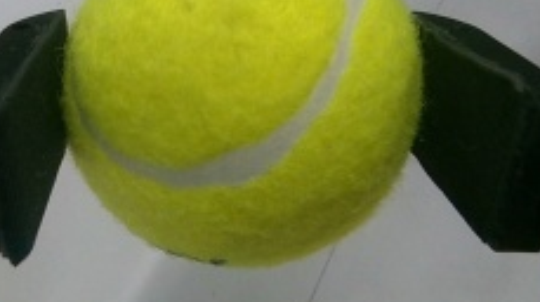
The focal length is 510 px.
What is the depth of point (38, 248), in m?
0.18
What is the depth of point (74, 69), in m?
0.09
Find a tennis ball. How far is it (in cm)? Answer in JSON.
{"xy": [241, 62], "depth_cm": 7.5}
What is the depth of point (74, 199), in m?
0.20
